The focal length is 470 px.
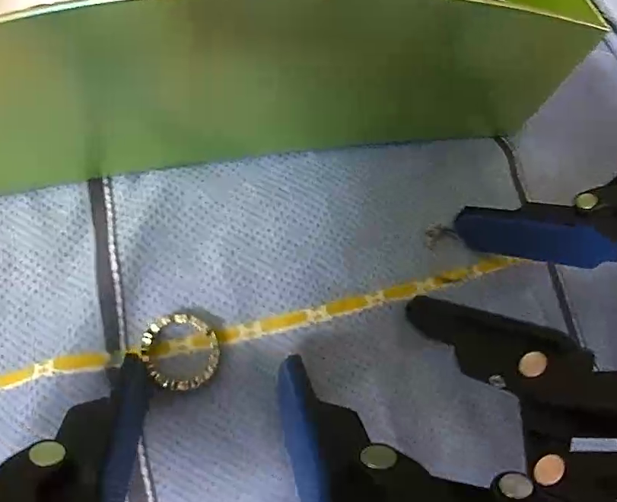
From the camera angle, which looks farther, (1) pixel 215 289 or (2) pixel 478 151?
(2) pixel 478 151

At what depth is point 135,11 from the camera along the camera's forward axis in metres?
0.081

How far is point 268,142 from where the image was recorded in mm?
146

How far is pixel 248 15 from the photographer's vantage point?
3.64 inches

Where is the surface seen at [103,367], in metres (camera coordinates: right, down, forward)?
(-0.055, 0.032, 0.115)

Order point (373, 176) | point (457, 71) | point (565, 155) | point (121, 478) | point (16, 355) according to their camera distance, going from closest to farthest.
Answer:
point (121, 478), point (16, 355), point (457, 71), point (373, 176), point (565, 155)

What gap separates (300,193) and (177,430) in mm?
83

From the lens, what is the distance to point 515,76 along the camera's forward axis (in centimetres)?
14.6

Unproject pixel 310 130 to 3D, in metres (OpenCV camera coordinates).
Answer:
(0.001, -0.038, 0.146)

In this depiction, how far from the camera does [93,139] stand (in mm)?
115

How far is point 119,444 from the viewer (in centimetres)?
8.1

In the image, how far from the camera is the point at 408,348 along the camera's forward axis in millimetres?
143

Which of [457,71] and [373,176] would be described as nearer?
[457,71]

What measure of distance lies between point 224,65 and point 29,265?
8.2 cm

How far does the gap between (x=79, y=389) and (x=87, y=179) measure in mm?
65

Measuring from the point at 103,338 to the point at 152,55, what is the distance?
0.251 feet

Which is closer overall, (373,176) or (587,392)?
(587,392)

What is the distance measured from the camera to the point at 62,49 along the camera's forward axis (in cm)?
8.2

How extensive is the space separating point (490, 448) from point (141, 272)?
12.4 centimetres

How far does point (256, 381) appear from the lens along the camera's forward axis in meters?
0.127

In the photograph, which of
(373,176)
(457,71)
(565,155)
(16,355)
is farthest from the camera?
(565,155)

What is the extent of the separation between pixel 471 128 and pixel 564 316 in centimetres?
8.2

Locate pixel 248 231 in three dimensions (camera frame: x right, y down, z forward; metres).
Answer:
(-0.019, -0.006, 0.144)
